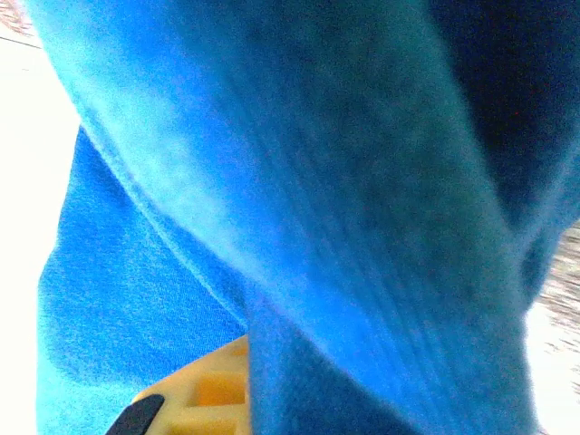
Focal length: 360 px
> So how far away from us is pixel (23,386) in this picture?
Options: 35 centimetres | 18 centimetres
18 centimetres
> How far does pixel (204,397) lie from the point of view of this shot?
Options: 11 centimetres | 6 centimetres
6 centimetres
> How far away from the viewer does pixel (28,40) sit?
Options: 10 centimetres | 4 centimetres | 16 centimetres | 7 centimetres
16 centimetres
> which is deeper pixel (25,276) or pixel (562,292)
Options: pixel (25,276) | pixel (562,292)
pixel (25,276)
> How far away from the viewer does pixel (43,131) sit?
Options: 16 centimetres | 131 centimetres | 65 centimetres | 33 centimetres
16 centimetres
